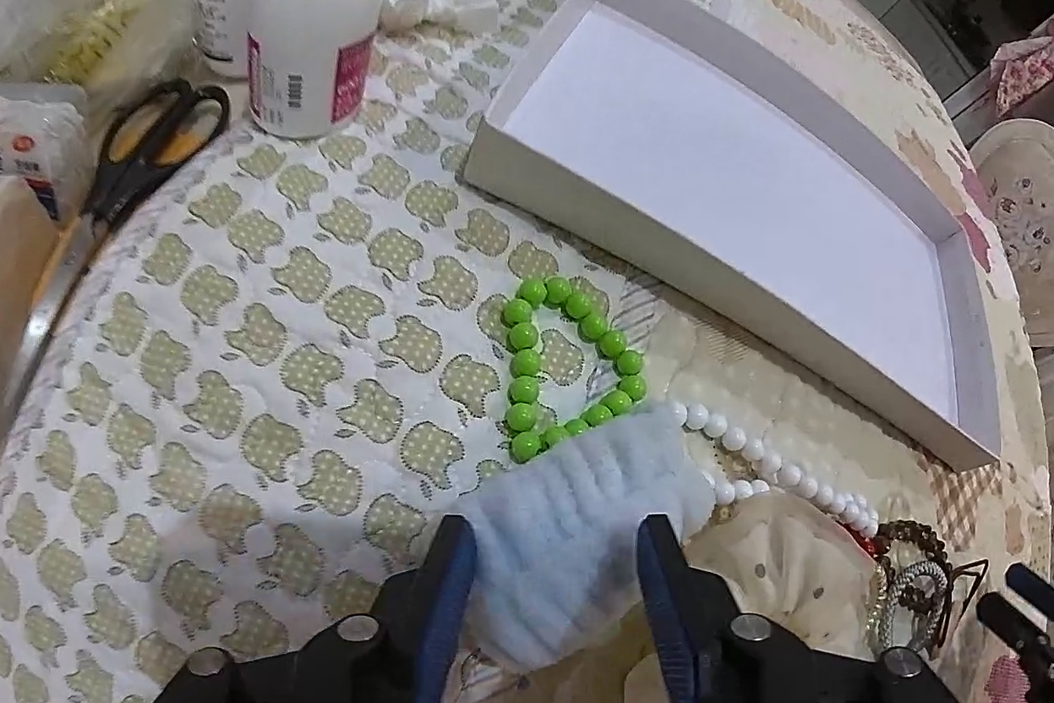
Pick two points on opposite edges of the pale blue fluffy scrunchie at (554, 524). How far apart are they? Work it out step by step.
Real span ≈ 4.8 cm
Edges: (536, 457), (621, 616)
Span in pixels = √((621 − 536)² + (616 − 457)²) = 180 px
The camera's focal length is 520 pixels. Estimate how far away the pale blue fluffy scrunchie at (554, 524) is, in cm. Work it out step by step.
Distance = focal length × real span ÷ span in pixels = 520 × 4.8 ÷ 180 = 13.9 cm
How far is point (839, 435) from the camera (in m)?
0.224
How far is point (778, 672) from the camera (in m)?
0.065
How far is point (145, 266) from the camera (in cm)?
12.9
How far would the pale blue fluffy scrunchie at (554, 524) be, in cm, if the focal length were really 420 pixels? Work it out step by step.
Distance = focal length × real span ÷ span in pixels = 420 × 4.8 ÷ 180 = 11.2 cm
